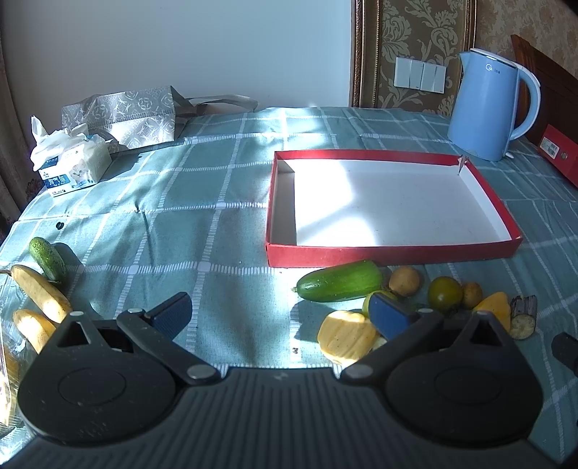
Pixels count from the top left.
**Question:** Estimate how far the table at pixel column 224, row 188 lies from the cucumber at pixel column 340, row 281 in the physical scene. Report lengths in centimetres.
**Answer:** Around 22.4 cm.

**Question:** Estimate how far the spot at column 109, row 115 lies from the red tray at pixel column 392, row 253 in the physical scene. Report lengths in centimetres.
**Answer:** Around 57.4 cm.

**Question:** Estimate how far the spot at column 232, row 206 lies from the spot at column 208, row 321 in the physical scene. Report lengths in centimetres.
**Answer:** Around 16.5 cm.

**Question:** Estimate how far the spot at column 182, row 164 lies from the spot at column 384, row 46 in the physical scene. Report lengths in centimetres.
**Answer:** Around 59.9 cm.

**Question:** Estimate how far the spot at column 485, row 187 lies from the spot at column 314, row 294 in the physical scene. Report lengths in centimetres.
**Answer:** Around 31.1 cm.

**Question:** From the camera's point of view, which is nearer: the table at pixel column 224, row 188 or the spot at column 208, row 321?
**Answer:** The spot at column 208, row 321.

